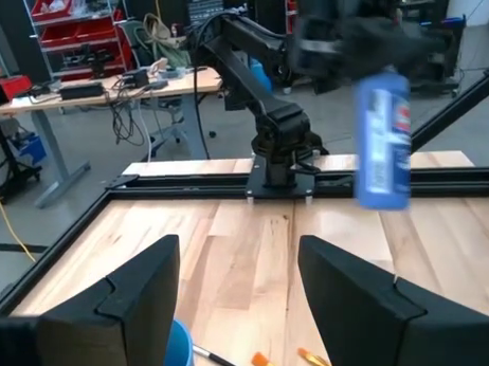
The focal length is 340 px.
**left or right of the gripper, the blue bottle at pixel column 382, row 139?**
Right

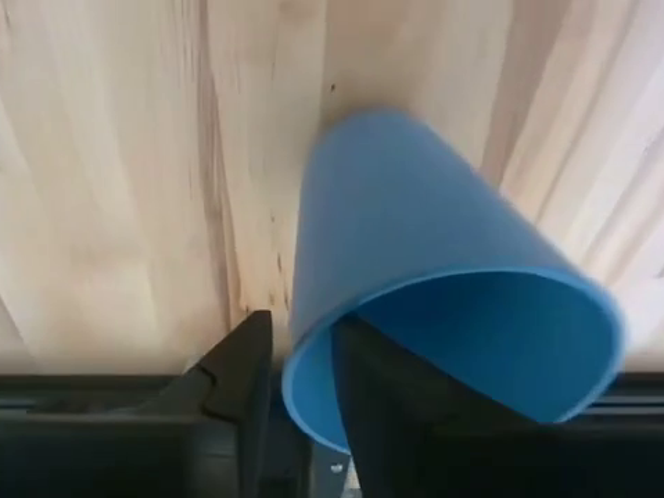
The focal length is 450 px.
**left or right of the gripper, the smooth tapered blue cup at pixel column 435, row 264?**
Right

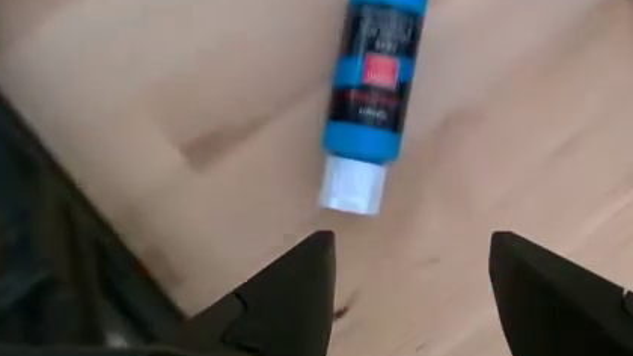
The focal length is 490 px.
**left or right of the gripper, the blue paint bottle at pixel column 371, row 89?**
Left

